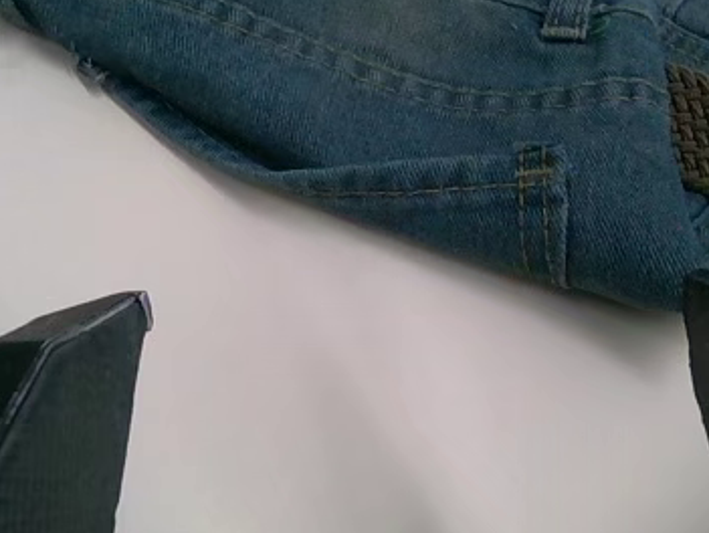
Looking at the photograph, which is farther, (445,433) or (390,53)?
(390,53)

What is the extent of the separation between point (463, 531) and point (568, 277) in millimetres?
61

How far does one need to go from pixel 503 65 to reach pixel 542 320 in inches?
2.84

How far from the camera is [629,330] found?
174mm

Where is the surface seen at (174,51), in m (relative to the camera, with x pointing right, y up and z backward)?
(-0.047, 0.056, -0.205)

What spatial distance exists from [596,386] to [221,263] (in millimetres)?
86

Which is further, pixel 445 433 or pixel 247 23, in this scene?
pixel 247 23

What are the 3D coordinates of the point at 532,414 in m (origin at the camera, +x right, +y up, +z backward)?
(0.036, -0.030, -0.161)

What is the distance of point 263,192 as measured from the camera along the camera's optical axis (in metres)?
0.193

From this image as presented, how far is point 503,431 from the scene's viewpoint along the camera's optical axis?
0.522ft

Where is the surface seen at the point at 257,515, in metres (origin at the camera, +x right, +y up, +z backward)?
(-0.018, -0.046, -0.146)

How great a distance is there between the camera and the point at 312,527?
0.146m

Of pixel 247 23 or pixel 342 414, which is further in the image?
pixel 247 23

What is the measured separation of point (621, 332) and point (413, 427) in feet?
0.173

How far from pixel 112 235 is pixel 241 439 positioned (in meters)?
0.059

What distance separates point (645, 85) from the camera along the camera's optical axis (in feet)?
0.624

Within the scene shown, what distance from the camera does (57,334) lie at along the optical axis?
0.261 ft

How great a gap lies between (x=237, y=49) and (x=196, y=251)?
5.9cm

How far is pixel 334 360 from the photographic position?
16.6 cm

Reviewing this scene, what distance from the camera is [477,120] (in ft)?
0.643

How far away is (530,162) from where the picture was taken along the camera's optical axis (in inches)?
6.89
